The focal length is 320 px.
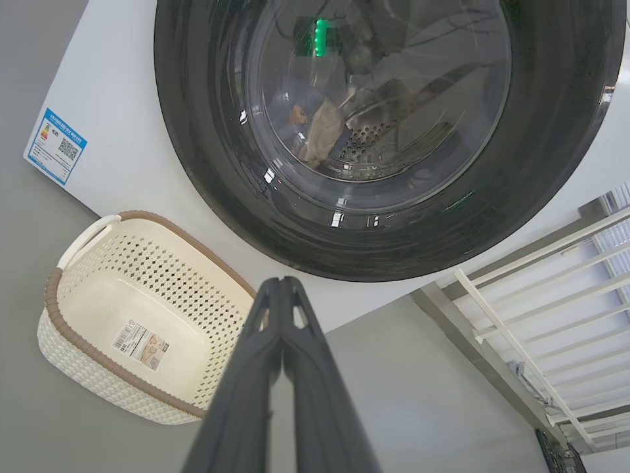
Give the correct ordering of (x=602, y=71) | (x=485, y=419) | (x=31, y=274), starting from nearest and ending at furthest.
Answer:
1. (x=602, y=71)
2. (x=31, y=274)
3. (x=485, y=419)

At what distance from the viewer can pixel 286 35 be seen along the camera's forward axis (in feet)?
1.09

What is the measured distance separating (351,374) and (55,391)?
2.018ft

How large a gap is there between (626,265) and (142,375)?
5.543 ft

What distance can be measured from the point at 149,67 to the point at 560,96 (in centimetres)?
42.1

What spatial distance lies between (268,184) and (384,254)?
175mm

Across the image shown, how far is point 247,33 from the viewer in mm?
318

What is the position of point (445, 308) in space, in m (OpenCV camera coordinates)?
(0.560, 0.313, 1.426)

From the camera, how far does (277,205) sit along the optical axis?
0.40 meters

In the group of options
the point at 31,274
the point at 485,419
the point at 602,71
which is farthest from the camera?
the point at 485,419

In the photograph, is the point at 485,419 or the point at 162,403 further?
the point at 485,419

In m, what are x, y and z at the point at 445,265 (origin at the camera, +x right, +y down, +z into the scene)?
(0.165, 0.038, 0.421)

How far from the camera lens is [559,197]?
39.7 centimetres

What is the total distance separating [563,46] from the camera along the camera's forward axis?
0.927 feet

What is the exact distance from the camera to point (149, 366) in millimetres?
440

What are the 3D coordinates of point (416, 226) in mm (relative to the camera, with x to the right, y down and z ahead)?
(125, -11, 409)

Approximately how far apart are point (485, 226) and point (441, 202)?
0.06m

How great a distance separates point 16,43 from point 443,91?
2.408 feet

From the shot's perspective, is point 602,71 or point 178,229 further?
point 178,229

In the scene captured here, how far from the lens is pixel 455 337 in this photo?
1451 mm

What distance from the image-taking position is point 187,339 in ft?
1.66

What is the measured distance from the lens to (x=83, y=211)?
1.566ft

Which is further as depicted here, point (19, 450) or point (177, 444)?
point (177, 444)
